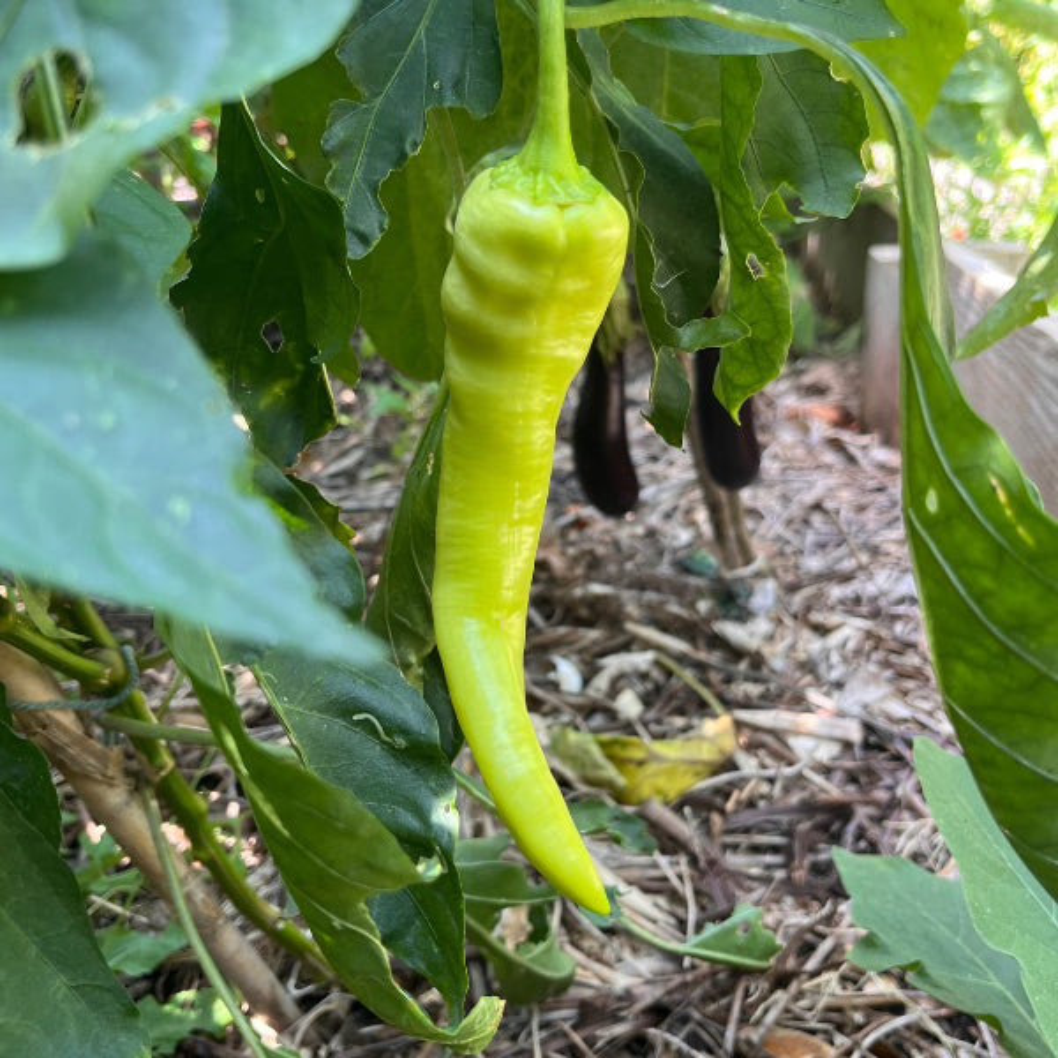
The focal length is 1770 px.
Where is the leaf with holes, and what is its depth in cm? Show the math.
Location: (270, 291)
Edges: (238, 104), (291, 461)
Size in pixels = √((291 - 238)² + (461 - 104)²) = 361 px
True size ≈ 11.2 cm
Distance = focal length · true size / size in pixels = 1770 · 11.2 / 361 = 54.9 cm
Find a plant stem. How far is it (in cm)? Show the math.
Location: (208, 840)
Edges: (120, 706), (318, 974)
Size in pixels = √((318 - 120)² + (974 - 706)²) = 333 px
True size ≈ 11.7 cm
Distance = focal length · true size / size in pixels = 1770 · 11.7 / 333 = 62.2 cm
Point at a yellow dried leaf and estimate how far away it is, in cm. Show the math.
Location: (669, 760)
Edges: (619, 773), (734, 743)
Size in pixels = √((734 - 619)² + (773 - 743)²) = 119 px
True size ≈ 5.9 cm
Distance = focal length · true size / size in pixels = 1770 · 5.9 / 119 = 87.8 cm
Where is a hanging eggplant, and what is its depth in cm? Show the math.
Location: (605, 417)
Edges: (603, 514), (621, 283)
Size in pixels = √((621 - 603)² + (514 - 283)²) = 232 px
True size ≈ 13.4 cm
Distance = focal length · true size / size in pixels = 1770 · 13.4 / 232 = 102.2 cm
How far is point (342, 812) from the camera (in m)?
0.48
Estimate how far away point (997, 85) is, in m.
0.72
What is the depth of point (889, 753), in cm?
92.3
